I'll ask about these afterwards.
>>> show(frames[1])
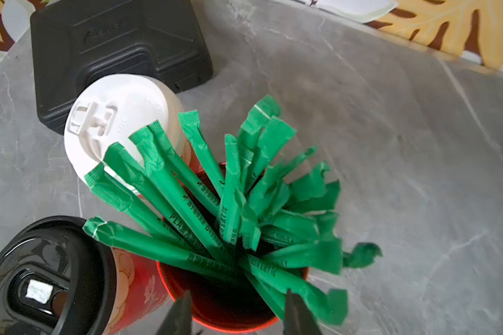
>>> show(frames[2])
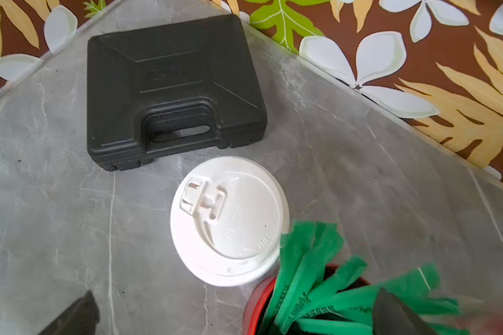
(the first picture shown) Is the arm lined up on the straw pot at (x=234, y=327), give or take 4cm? No.
